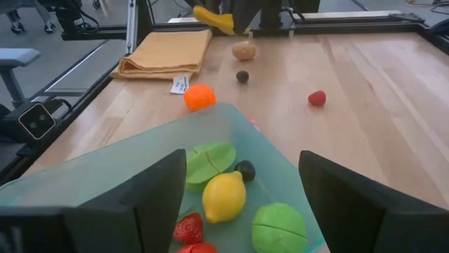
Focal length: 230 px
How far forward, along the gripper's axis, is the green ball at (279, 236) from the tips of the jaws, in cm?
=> Looks like 4.3cm.
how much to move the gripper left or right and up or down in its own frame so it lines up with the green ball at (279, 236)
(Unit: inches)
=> It's 1.4in right and 3.7in down in the gripper's frame.
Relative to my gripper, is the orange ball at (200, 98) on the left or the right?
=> Left, judging by the image.
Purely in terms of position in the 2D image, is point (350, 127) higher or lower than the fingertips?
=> Point (350, 127) is higher in the 2D image.
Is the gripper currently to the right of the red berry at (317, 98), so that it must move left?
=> no
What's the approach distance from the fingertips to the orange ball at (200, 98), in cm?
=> About 26.0cm, forward only.
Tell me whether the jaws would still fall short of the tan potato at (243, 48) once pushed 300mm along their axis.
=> yes
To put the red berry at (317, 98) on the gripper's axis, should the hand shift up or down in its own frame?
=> To aim directly at the red berry at (317, 98), the end effector must shift, in its own frame, down.
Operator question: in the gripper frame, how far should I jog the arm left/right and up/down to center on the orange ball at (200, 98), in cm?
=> It's 4.9cm left and 3.4cm down.
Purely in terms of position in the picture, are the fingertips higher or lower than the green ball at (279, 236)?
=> In the picture, the fingertips appear higher than the green ball at (279, 236).
